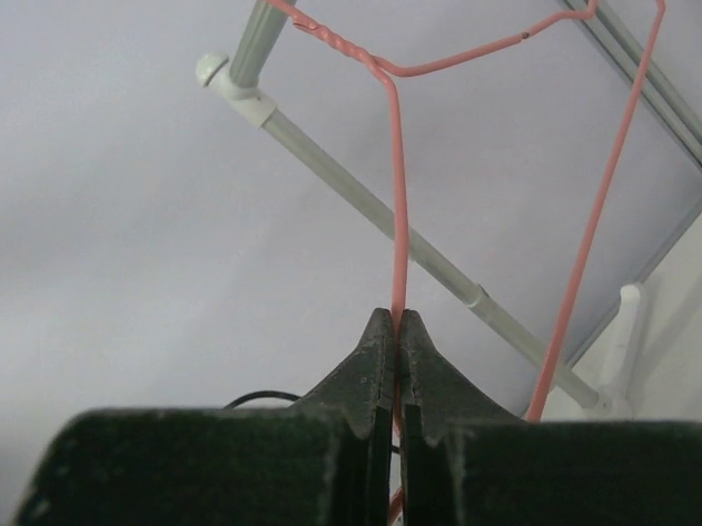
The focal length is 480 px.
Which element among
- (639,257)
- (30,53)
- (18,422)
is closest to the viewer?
(30,53)

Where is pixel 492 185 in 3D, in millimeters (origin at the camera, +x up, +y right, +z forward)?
(110, 201, 663)

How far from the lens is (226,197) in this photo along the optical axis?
0.624 metres

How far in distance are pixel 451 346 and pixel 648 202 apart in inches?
14.96

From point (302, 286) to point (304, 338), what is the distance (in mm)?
76

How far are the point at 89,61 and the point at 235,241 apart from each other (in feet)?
0.840

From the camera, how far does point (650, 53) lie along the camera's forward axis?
60.4 cm

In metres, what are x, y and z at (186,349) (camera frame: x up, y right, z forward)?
(-0.116, -0.217, 0.665)

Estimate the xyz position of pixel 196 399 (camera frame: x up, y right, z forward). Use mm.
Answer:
(-189, -210, 685)

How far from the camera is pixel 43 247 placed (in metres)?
0.613

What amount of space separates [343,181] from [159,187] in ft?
0.974

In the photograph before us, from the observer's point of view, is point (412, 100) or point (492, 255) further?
point (492, 255)

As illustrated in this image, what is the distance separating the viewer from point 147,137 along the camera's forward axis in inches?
23.51

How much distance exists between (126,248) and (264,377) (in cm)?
24.6

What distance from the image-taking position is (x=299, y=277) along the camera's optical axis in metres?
0.661

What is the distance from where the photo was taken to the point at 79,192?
0.603 m

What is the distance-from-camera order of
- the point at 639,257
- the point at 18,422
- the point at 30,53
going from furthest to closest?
the point at 639,257, the point at 18,422, the point at 30,53

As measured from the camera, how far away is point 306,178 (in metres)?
0.631

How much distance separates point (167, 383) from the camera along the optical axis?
2.210 feet

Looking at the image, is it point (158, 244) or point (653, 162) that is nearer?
point (158, 244)

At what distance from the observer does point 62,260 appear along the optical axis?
620mm

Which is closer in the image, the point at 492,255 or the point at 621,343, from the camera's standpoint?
the point at 621,343

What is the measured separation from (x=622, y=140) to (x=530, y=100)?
0.515 ft
